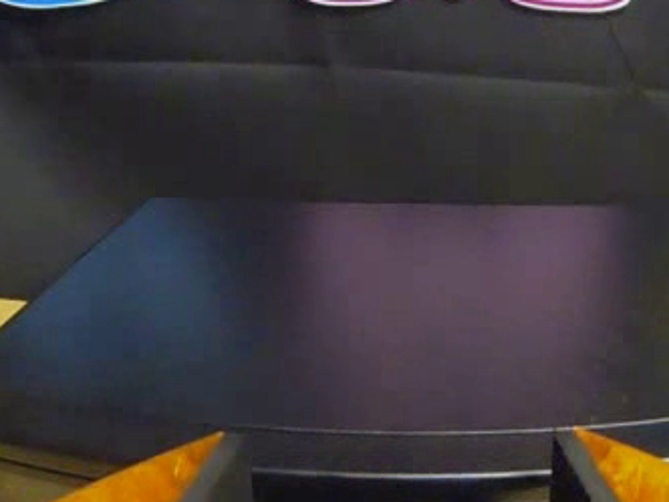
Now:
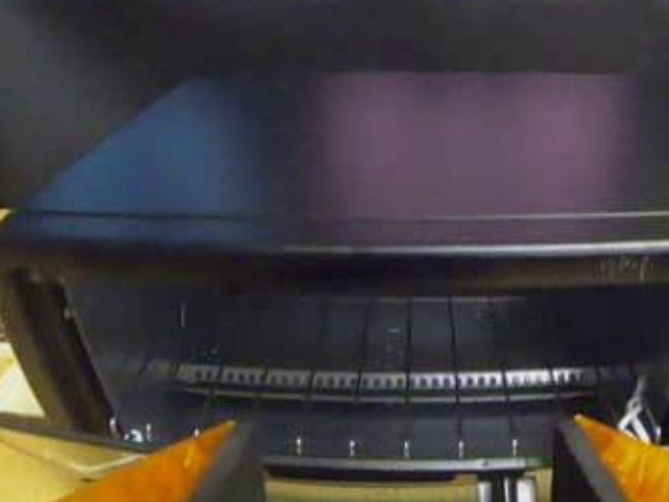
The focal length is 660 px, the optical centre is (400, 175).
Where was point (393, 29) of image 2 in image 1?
[375, 125]
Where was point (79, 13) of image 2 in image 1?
[48, 96]
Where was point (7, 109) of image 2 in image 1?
out of view
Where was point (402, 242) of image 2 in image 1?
[369, 471]
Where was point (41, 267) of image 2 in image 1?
out of view
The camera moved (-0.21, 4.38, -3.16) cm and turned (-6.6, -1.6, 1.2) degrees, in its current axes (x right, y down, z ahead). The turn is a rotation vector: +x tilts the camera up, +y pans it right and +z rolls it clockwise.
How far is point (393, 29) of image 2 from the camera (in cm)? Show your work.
Same point in image 1: (375, 125)
Lens distortion: too large to triangulate
Depth ≈ 69.0 cm
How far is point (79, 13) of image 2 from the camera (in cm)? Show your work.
Same point in image 1: (48, 96)
Lens distortion: too large to triangulate
Depth ≈ 63.7 cm
